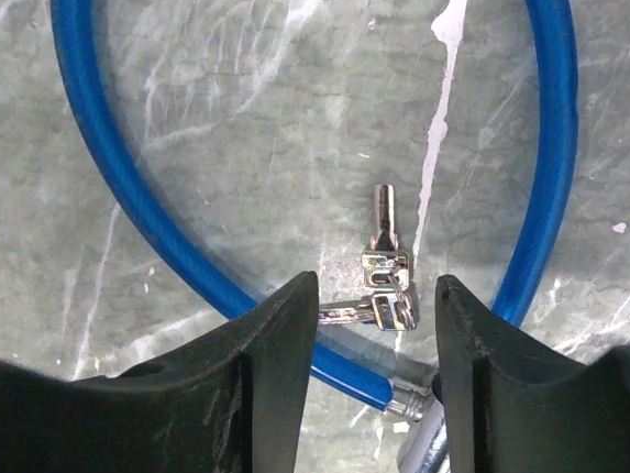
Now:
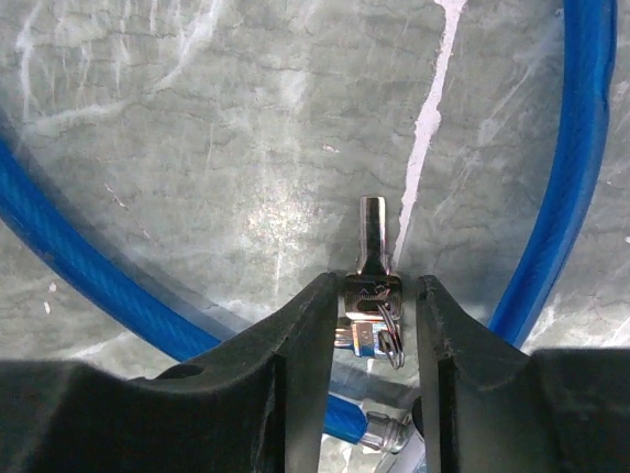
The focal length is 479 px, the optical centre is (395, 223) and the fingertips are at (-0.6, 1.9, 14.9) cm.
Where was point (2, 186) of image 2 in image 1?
[127, 189]
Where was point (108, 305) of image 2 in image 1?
[195, 284]
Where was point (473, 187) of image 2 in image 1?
[476, 184]
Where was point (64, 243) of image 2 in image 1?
[165, 234]
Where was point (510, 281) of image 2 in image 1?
[509, 266]
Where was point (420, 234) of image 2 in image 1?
[435, 225]
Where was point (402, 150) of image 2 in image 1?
[418, 154]
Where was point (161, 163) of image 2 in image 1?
[236, 169]
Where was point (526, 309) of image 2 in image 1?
[522, 292]
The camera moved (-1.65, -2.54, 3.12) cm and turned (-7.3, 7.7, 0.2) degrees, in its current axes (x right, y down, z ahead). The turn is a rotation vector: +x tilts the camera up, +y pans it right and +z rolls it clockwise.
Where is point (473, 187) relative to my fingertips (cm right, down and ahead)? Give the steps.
Match in image 1: (476, 184)
Lens distortion: small
Corrected for the turn = (476, 184) rotated by (7.3, -7.7, -0.2) degrees = (411, 122)
Shift in y = 122 - 187 = -65 px
Pixels from centre = 122 - 223 = -101 px
Depth = (focal length * move down - pixels from centre * move ahead) / shift = (479 * (-2.54) - (-101) * 3.12) / (-65) = (-1216.66 - (-315.12)) / (-65) = -901.54 / (-65) = 13.9 cm
Right of the camera = (x - centre x) * depth / focal length = (473 - 395) * 13.9 / 479 = 2.3 cm
Down from the camera = (y - centre y) * depth / focal length = (187 - 223) * 13.9 / 479 = -1.0 cm
Offset = (right, down, depth) - fingertips = (2.3, -1.0, 13.9) - (-0.6, 1.9, 14.9) = (2.9, -2.9, -1.0) cm
Between the fingers? no
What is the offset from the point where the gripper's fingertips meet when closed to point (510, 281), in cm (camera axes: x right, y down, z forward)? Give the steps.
Match in image 1: (509, 266)
Lens distortion: small
Corrected for the turn = (509, 266) rotated by (7.3, -7.7, -0.2) degrees = (442, 204)
Shift in y = 204 - 281 = -77 px
Pixels from centre = 204 - 223 = -19 px
Depth = (focal length * move down - pixels from centre * move ahead) / shift = (479 * (-2.54) - (-19) * 3.12) / (-77) = (-1216.66 - (-59.28)) / (-77) = -1157.38 / (-77) = 15.0 cm
Right of the camera = (x - centre x) * depth / focal length = (510 - 395) * 15.0 / 479 = 3.6 cm
Down from the camera = (y - centre y) * depth / focal length = (281 - 223) * 15.0 / 479 = 1.8 cm
Offset = (right, down, depth) - fingertips = (3.6, 1.8, 15.0) - (-0.6, 1.9, 14.9) = (4.2, -0.1, 0.1) cm
Between the fingers? maybe
